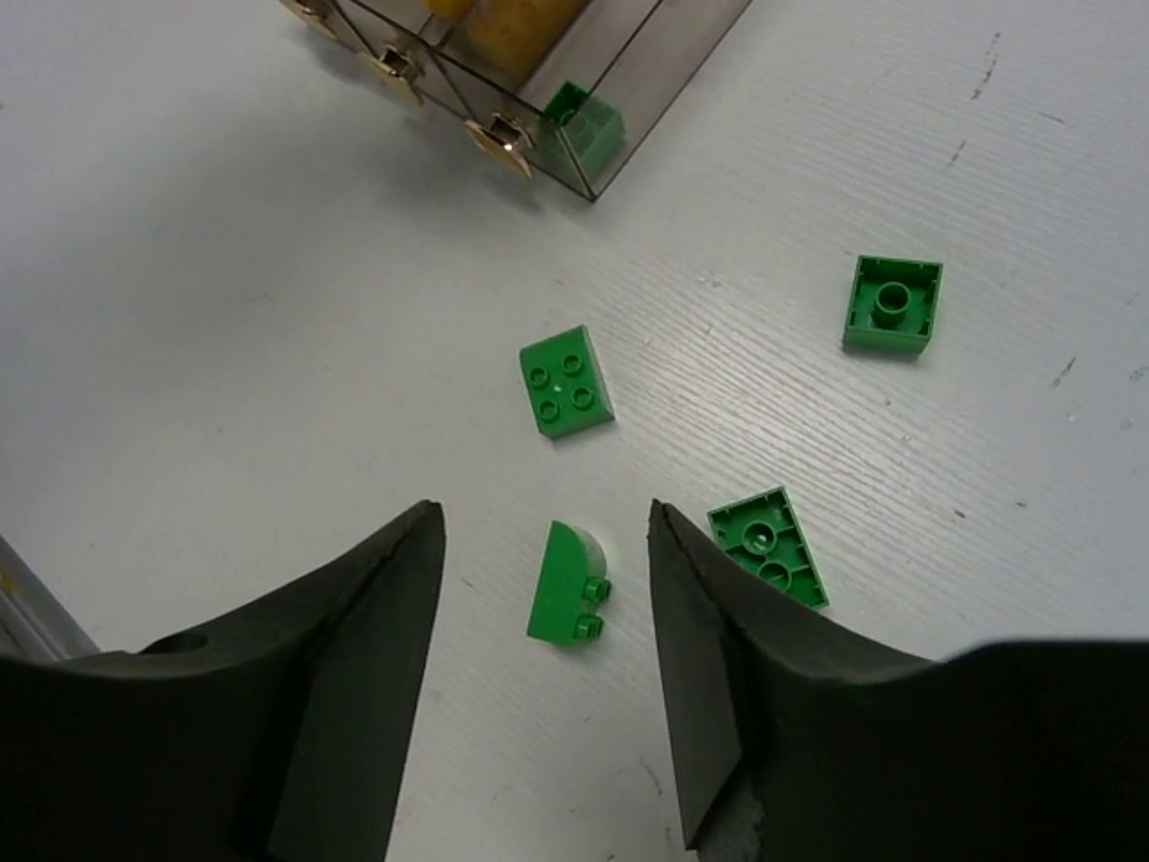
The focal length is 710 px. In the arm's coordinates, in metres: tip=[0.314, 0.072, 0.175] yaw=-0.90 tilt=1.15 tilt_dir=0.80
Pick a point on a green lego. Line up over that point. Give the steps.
Green lego: at (571, 588)
Where the gripper would land: (662, 570)
Error right in the image ≈ -0.032 m
Error up in the image ≈ -0.009 m
Image right, in the arm's axes = (cos(yaw), sin(yaw)) = (cos(-0.90), sin(-0.90)) = (0.622, -0.783)
Image up, in the arm's axes = (-sin(yaw), cos(yaw)) = (0.783, 0.622)
Move = error right · image right + error up · image up = -0.032 · (0.622, -0.783) + (-0.009) · (0.783, 0.622) = (-0.027, 0.019) m
New position = tip + move = (0.314, 0.072) + (-0.027, 0.019) = (0.287, 0.091) m
Length of the move = √((-0.027)² + 0.019²) = 0.033 m
Lined up already (within 0.02 m)? 0.033 ≥ 0.02, so no
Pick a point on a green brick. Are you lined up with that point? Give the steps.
Green brick: at (894, 295)
Where the gripper would land: (662, 570)
Error right in the image ≈ 0.100 m
Error up in the image ≈ 0.106 m
Image right, in the arm's axes = (cos(yaw), sin(yaw)) = (cos(-0.90), sin(-0.90)) = (0.622, -0.783)
Image up, in the arm's axes = (-sin(yaw), cos(yaw)) = (0.783, 0.622)
Move = error right · image right + error up · image up = 0.100 · (0.622, -0.783) + 0.106 · (0.783, 0.622) = (0.145, -0.012) m
New position = tip + move = (0.314, 0.072) + (0.145, -0.012) = (0.459, 0.060) m
Length of the move = √(0.145² + (-0.012)²) = 0.145 m
Lined up (within 0.02 m)? 0.145 ≥ 0.02, so no
